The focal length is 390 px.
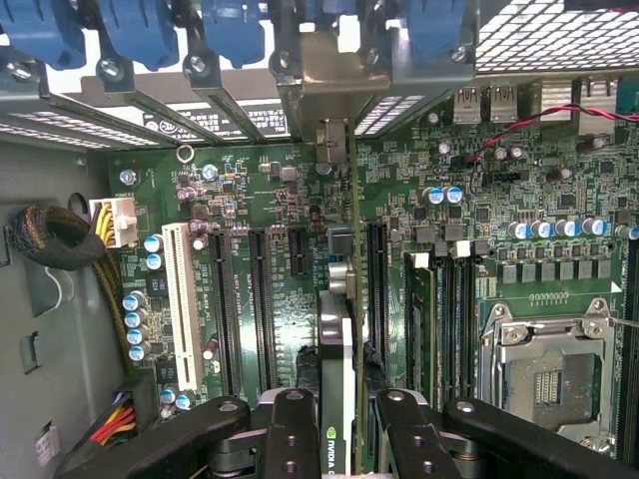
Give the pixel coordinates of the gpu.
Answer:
(336,379)

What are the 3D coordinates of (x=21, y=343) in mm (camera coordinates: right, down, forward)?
(-111, 37, 145)

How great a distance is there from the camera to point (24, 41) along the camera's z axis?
79mm

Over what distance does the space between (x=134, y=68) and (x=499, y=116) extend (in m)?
0.162

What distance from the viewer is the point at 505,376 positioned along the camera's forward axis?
218 millimetres

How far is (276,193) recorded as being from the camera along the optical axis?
0.203m

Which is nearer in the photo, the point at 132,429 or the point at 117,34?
the point at 117,34

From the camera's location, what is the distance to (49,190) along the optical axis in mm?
164

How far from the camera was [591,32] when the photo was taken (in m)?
0.123

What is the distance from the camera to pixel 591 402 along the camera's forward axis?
22.3 centimetres

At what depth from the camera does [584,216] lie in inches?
8.26

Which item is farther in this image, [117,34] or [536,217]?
[536,217]

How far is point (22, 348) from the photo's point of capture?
14.6 centimetres

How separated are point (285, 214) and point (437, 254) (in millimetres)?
79

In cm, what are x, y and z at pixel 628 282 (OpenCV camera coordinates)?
(17.1, 2.1, 21.5)

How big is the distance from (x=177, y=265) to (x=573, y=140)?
21.4cm

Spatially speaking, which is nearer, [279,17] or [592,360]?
[279,17]

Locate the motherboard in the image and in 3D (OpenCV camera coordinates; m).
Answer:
(270, 289), at (-0.026, 0.024, 0.209)
